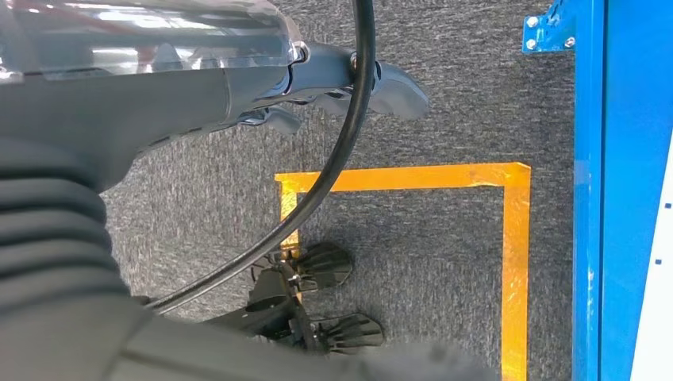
How far does the spot at (410, 169) lie from the point of view of this shot? Use cm.
69.8
How far is the spot at (512, 190) from me, looking through this camera? Use cm.
64.9
Give me the depth of the spot at (271, 152). Use cm.
78.4
Please report the distance between the lens and the spot at (657, 271). Use cm.
35.8
How much is the distance from the spot at (657, 271) to the spot at (240, 188)? Use cm.
73.4
For this image, determine the depth of the spot at (240, 188). Use cm.
81.5
Does the spot at (410, 305) fall at a range of less than 38 cm from the camera? Return a boolean.
False
Measure the straight-line distance from the spot at (410, 305) to the spot at (312, 121). Use cm.
44.5
